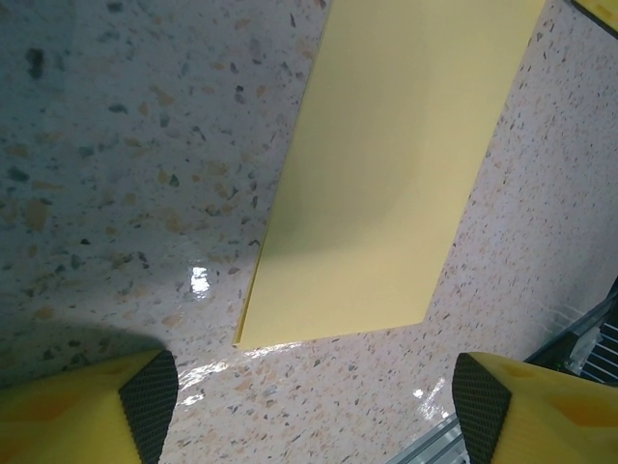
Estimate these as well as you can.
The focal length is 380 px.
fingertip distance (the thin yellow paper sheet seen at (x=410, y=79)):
0.086 meters
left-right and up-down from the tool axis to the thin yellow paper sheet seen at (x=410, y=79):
right by 0.028 meters and up by 0.062 meters
